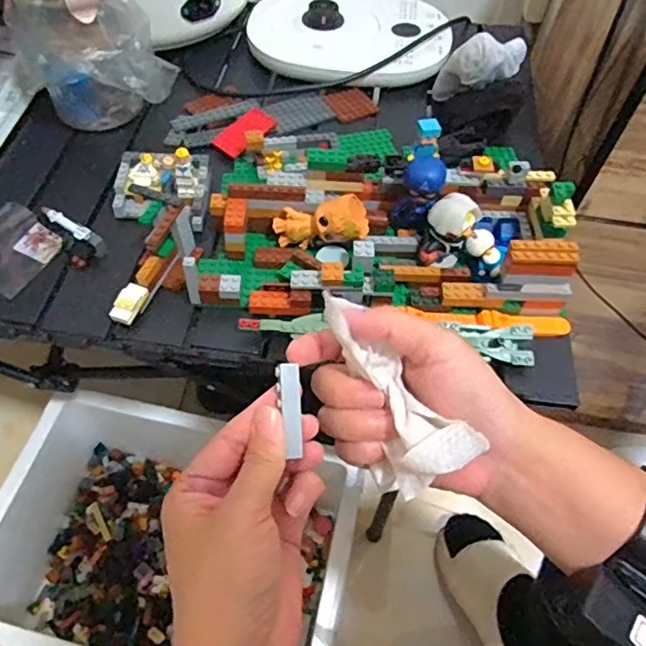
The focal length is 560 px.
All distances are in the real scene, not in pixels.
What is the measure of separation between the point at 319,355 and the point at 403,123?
432mm

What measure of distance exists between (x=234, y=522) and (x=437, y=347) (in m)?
0.130

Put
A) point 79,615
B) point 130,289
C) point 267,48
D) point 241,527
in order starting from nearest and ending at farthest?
1. point 241,527
2. point 130,289
3. point 267,48
4. point 79,615

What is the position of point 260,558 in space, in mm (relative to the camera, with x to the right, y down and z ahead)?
(-27, 102, 241)

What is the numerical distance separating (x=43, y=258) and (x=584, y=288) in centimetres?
56.8

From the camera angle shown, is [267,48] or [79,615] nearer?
[267,48]

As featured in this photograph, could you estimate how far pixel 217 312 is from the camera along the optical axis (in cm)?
44.9

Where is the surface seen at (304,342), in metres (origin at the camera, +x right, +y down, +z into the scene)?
(-0.010, 0.011, 0.311)

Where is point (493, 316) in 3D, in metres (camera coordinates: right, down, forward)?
(0.135, -0.005, 0.448)

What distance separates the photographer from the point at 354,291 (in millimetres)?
437

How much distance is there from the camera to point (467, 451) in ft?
0.853

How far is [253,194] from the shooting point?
18.18 inches

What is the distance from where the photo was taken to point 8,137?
0.560 m

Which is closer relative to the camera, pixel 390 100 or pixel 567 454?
pixel 567 454

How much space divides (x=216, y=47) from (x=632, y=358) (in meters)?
0.673

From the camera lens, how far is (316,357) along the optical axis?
0.312 meters

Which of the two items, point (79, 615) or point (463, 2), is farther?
point (463, 2)

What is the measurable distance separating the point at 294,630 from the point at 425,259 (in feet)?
0.984

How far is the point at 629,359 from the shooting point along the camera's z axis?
0.773m

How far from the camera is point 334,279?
42.5 centimetres

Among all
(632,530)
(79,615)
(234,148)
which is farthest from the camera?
(79,615)

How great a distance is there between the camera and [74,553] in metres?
0.751

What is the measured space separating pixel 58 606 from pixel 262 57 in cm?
72.7
